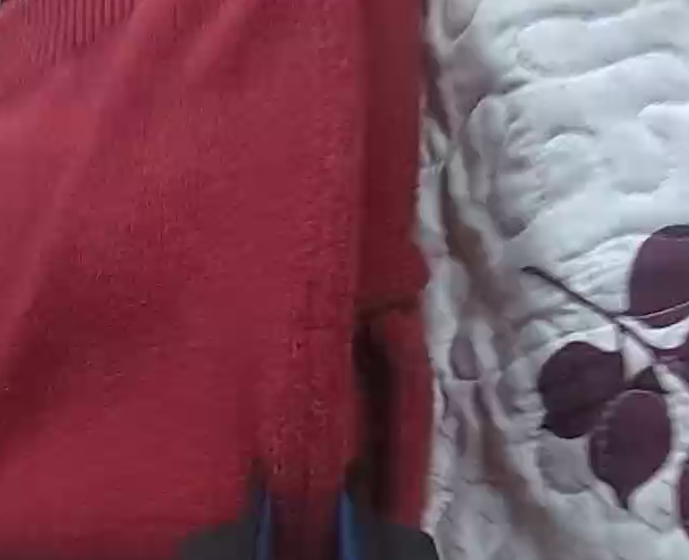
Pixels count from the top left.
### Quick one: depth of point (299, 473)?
Roughly 5 in.

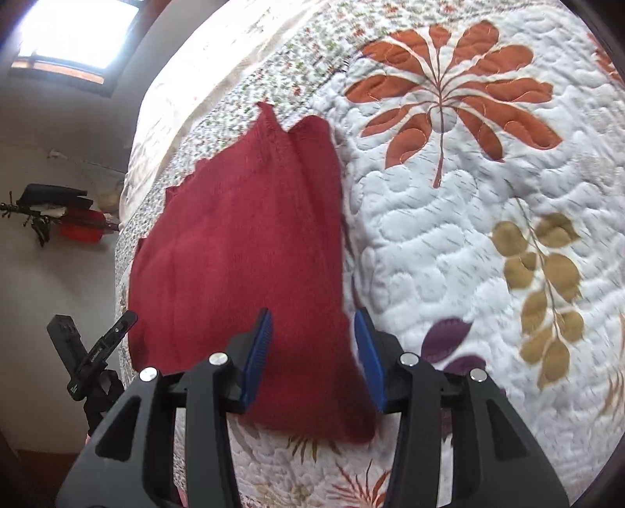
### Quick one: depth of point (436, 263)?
Roughly 4 in.

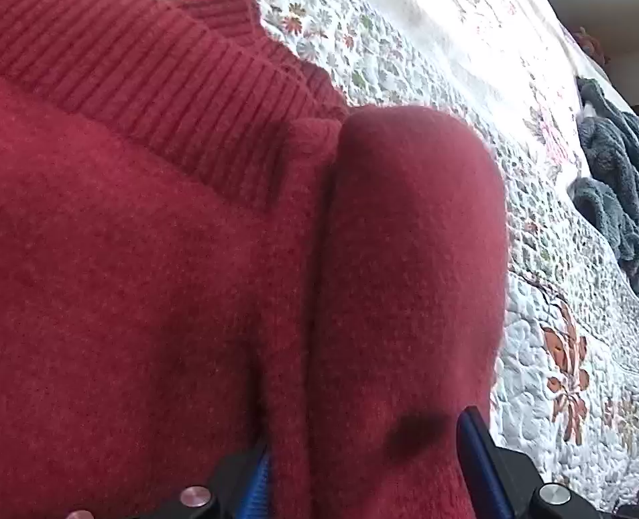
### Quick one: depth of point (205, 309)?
Roughly 5 in.

